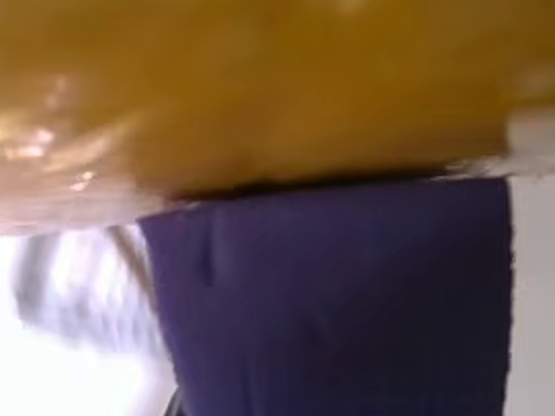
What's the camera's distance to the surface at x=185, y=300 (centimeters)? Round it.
6
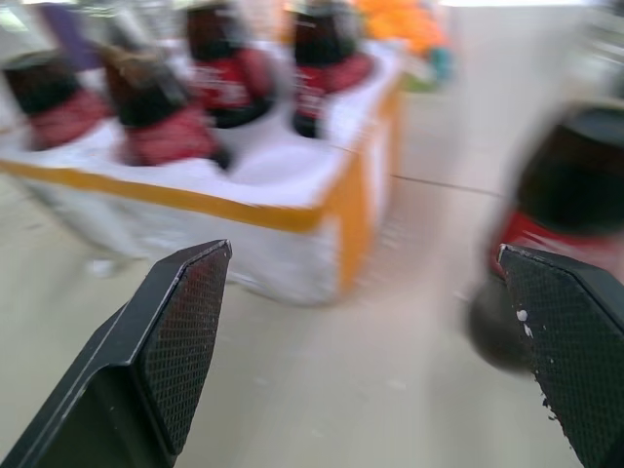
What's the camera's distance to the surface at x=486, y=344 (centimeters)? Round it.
21
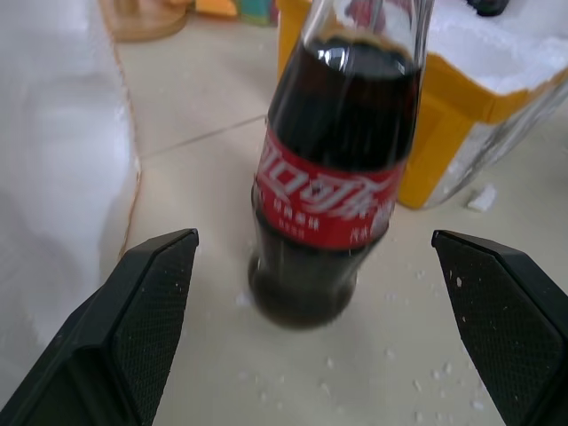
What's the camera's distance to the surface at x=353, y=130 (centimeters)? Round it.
10
